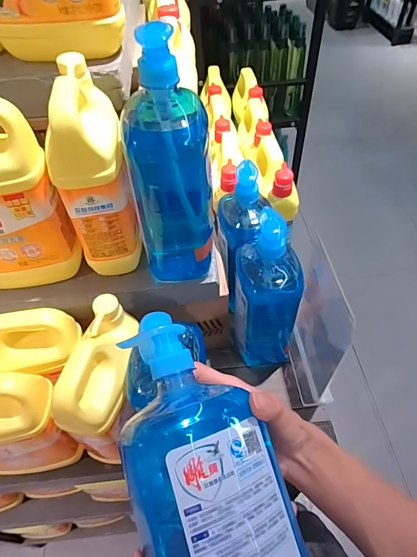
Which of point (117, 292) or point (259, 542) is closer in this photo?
point (259, 542)

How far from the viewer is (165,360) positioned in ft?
0.958

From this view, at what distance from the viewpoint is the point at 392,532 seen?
0.305 m

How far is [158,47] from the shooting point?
0.308 m

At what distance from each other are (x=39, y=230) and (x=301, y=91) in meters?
0.845

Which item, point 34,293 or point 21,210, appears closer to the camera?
point 21,210

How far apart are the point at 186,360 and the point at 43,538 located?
1195mm

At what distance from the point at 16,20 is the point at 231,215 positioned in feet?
1.140

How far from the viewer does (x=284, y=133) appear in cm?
113.0

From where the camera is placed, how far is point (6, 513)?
2.777 ft

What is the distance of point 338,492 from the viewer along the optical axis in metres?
0.320

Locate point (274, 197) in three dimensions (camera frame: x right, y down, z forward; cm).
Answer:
(10.7, -13.2, 58.9)

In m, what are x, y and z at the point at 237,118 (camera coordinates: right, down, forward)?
(0.067, -0.366, 0.835)

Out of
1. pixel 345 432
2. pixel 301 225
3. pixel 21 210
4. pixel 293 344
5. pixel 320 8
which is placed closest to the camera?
pixel 21 210

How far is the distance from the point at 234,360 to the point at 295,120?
74.8cm

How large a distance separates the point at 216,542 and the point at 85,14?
50.0 cm

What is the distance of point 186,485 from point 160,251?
28.6 centimetres

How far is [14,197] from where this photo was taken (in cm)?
37.0

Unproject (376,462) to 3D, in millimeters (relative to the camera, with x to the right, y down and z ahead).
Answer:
(640, 700, 1373)

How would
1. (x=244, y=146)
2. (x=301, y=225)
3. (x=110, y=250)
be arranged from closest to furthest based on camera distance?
(x=110, y=250)
(x=244, y=146)
(x=301, y=225)

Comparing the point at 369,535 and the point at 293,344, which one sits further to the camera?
the point at 293,344

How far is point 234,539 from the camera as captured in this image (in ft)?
0.755

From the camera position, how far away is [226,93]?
0.876 meters
